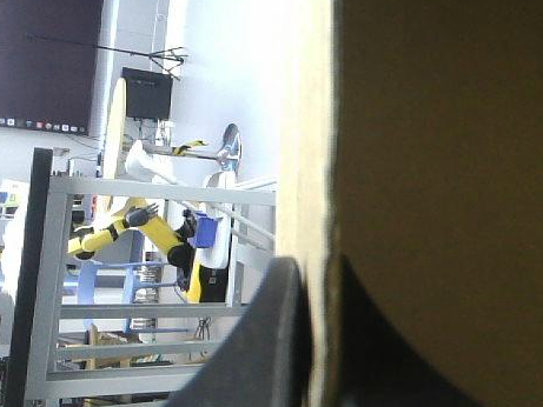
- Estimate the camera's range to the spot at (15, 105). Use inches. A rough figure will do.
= 216
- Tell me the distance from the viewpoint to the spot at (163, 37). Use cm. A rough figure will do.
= 595
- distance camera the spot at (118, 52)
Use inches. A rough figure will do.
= 227
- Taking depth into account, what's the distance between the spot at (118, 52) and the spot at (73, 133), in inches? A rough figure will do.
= 36
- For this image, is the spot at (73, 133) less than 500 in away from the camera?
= Yes
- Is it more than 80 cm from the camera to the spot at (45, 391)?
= Yes
